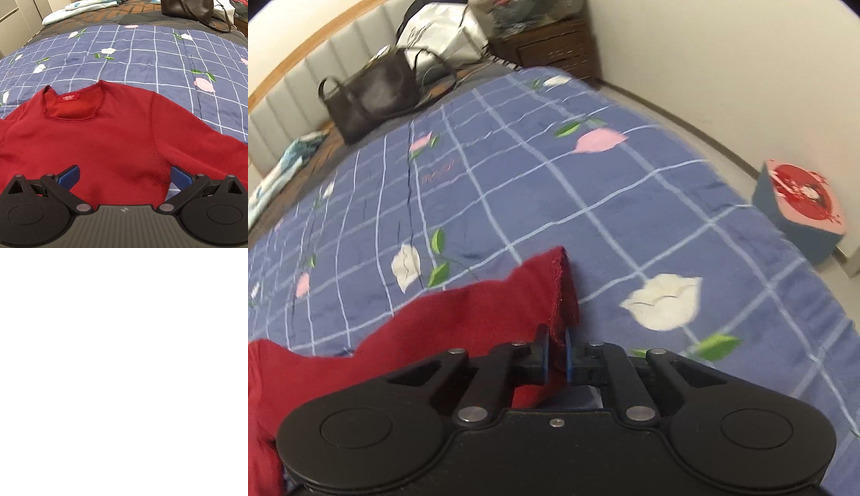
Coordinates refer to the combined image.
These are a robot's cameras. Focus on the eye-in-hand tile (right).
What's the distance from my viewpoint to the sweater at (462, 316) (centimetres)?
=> 17.5 cm
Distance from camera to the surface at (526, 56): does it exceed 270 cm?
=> no
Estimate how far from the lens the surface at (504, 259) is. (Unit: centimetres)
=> 21.8 cm
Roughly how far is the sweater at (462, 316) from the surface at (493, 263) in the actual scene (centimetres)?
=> 5.7 cm
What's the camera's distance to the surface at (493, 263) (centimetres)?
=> 21.9 cm
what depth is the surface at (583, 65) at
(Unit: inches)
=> 51.9 in
